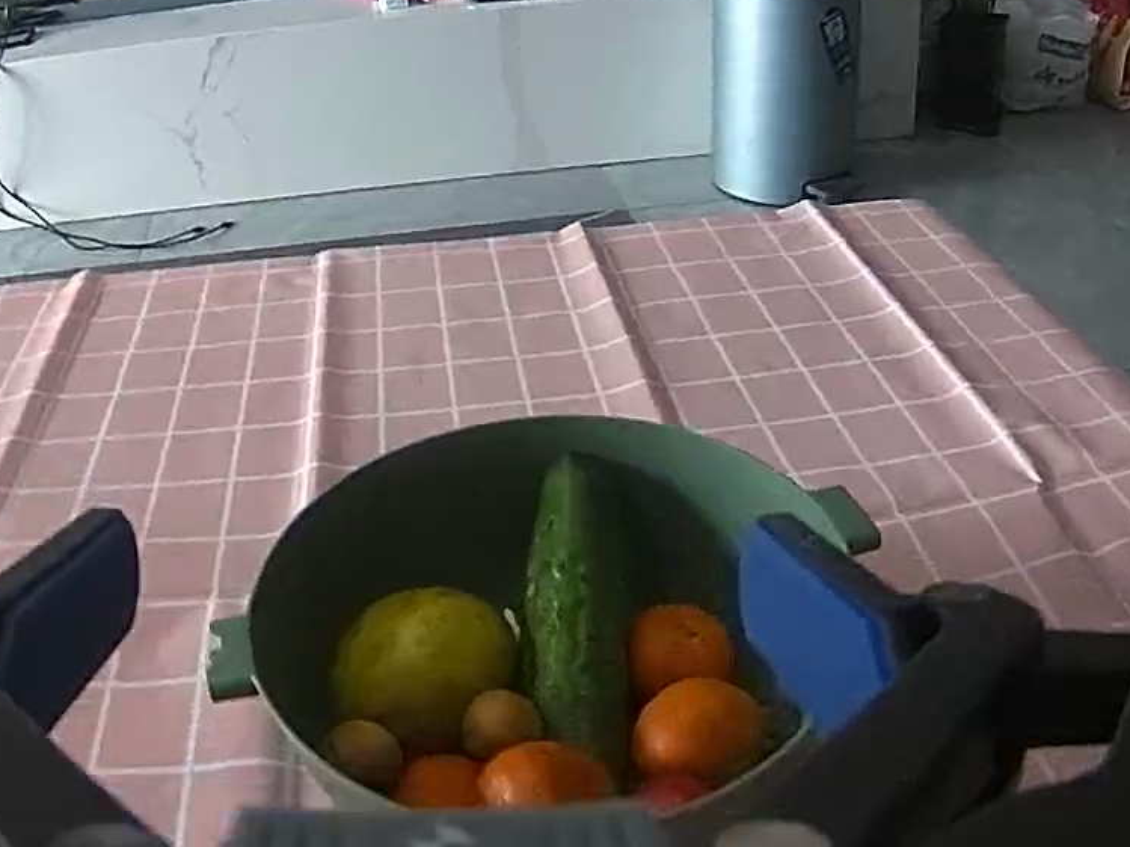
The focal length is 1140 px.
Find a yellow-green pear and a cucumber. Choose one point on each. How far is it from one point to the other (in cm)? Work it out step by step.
Yellow-green pear: pixel (424, 646), depth ≈ 35.6 cm
Cucumber: pixel (571, 601), depth ≈ 37.5 cm
Difference across the image ≈ 5.1 cm
Depth difference = 37.5 − 35.6 = 1.9 cm
Total distance = √(difference across the image² + depth difference²) = √(5.1² + 1.9²) = 5.4 cm
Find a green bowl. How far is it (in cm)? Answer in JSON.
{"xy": [402, 495], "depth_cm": 41.7}
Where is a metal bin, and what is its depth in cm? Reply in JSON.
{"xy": [782, 88], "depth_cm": 170.3}
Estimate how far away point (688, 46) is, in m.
1.91
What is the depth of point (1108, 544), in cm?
43.2
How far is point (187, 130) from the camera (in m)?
1.89
